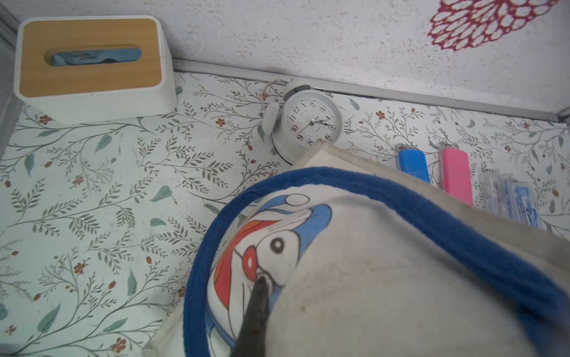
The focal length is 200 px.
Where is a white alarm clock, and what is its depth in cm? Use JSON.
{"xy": [307, 120], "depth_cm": 31.3}
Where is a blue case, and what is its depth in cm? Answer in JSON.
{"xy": [410, 158], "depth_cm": 36.4}
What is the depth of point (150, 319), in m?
0.26
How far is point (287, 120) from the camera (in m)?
0.30
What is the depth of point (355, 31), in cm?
32.7
